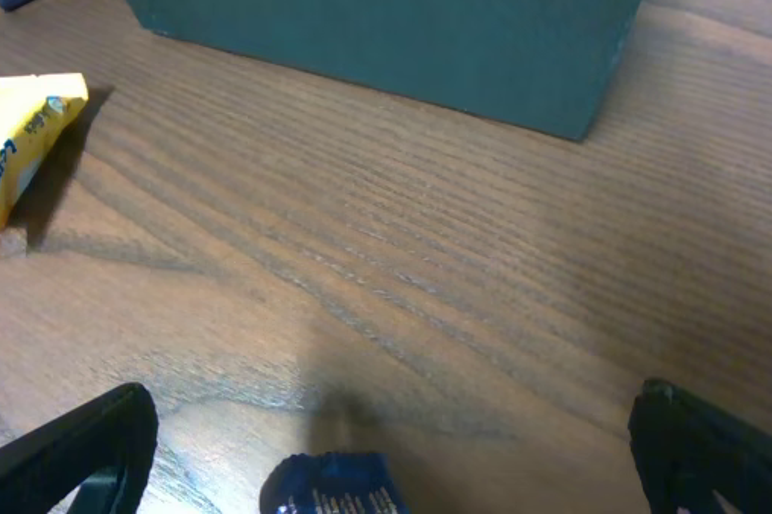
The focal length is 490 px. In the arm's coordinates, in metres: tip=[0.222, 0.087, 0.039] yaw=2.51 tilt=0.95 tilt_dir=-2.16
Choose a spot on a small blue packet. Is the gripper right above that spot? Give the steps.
Small blue packet: at (335, 482)
Where the gripper would land: (401, 450)
Gap right in the picture ≈ -0.015 m
Gap up in the picture ≈ -0.010 m
Picture right, in the arm's axes = (cos(yaw), sin(yaw)) = (cos(2.51), sin(2.51)) = (-0.807, 0.590)
Picture up, in the arm's axes = (-sin(yaw), cos(yaw)) = (-0.590, -0.807)
Move = gap right × picture right + gap up × picture up = -0.015 × (-0.807, 0.590) + (-0.010) × (-0.590, -0.807) = (0.018, -0.001) m
Target = tip + move = (0.222, 0.087) + (0.018, -0.001) = (0.240, 0.086) m
Length of the move = √(0.018² + (-0.001)²) = 0.018 m
Lined up (within 0.02 m)? 0.018 < 0.02, so yes
